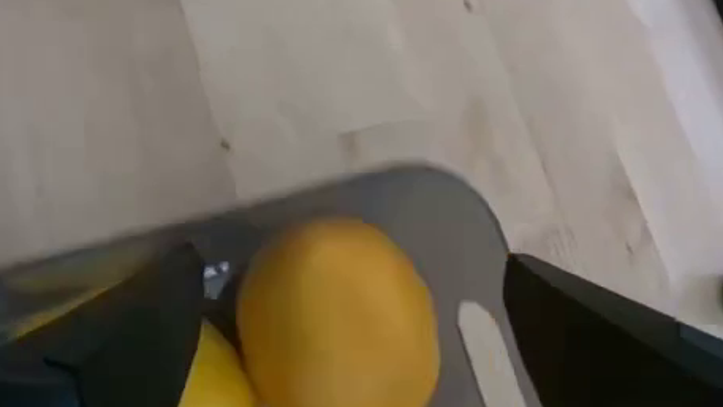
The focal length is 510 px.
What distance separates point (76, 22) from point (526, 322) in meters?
0.186

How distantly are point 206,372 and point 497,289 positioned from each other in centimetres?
13.5

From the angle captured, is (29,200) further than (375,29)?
No

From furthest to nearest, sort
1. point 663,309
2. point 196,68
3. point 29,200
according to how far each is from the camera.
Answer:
point 663,309
point 196,68
point 29,200

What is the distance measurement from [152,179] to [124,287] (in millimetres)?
113

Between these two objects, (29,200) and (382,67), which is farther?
(382,67)

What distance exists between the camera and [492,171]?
235mm

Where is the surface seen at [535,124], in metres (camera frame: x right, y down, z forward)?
(0.082, -0.038, 0.249)

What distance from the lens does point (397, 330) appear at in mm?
141

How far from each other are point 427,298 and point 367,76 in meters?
0.108

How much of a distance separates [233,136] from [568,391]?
0.148m

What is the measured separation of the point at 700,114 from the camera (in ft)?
0.944

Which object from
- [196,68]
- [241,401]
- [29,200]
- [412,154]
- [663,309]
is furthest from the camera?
[663,309]

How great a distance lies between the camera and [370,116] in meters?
0.219

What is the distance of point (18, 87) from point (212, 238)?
0.089 metres

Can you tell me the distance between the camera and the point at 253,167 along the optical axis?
7.75 inches

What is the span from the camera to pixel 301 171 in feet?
0.667

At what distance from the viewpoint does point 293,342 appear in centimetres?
13.3

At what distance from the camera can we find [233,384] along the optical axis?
136 millimetres

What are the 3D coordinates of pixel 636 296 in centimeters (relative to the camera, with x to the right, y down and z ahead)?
(12.6, 4.3, 24.8)

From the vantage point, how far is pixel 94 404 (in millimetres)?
59

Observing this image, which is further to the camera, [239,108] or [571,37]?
[571,37]

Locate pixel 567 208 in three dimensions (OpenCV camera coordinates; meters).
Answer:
(0.094, 0.002, 0.245)
